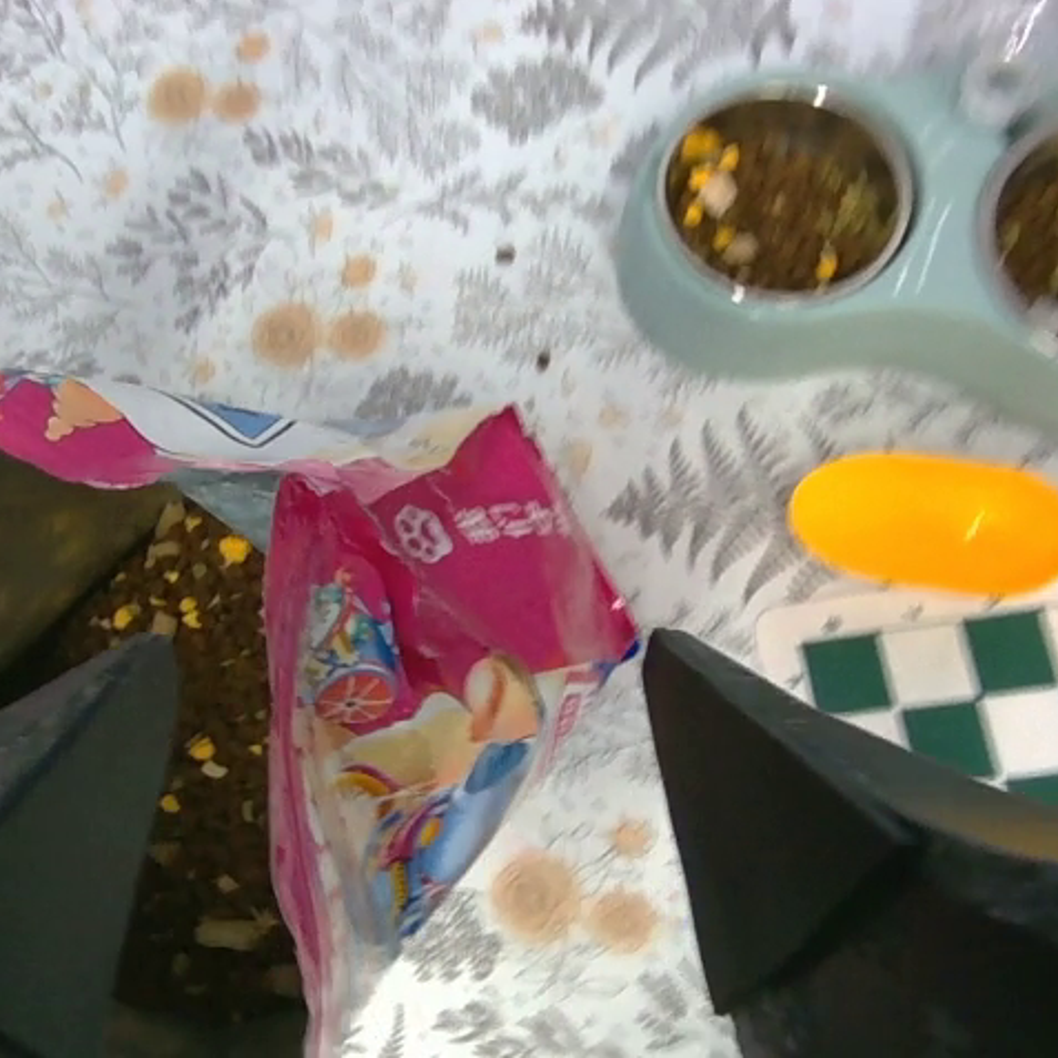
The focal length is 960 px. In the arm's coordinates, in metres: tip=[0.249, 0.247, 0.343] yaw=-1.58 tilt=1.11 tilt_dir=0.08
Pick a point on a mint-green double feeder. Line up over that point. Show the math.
Mint-green double feeder: pixel (923, 313)
Going straight down, the gripper lands at: (539, 727)
Gap right in the picture ≈ 0.185 m
Gap up in the picture ≈ 0.183 m
Picture right, in the arm's axes = (cos(yaw), sin(yaw)) = (cos(-1.58), sin(-1.58)) = (-0.009, -1.000)
Picture up, in the arm's axes = (-sin(yaw), cos(yaw)) = (1.000, -0.009)
Move = gap right × picture right + gap up × picture up = 0.185 × (-0.009, -1.000) + 0.183 × (1.000, -0.009) = (0.181, -0.187) m
New position = tip + move = (0.249, 0.247) + (0.181, -0.187) = (0.430, 0.060) m
Length of the move = √(0.181² + (-0.187)²) = 0.260 m
Already lined up (within 0.02 m)? 0.260 ≥ 0.02, so no
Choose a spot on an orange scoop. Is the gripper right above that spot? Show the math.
Orange scoop: pixel (910, 520)
Going straight down, the gripper lands at: (539, 727)
Gap right in the picture ≈ 0.175 m
Gap up in the picture ≈ 0.092 m
Picture right, in the arm's axes = (cos(yaw), sin(yaw)) = (cos(-1.58), sin(-1.58)) = (-0.009, -1.000)
Picture up, in the arm's axes = (-sin(yaw), cos(yaw)) = (1.000, -0.009)
Move = gap right × picture right + gap up × picture up = 0.175 × (-0.009, -1.000) + 0.092 × (1.000, -0.009) = (0.090, -0.176) m
New position = tip + move = (0.249, 0.247) + (0.090, -0.176) = (0.339, 0.071) m
Length of the move = √(0.090² + (-0.176)²) = 0.198 m
Lined up (within 0.02 m)? 0.198 ≥ 0.02, so no
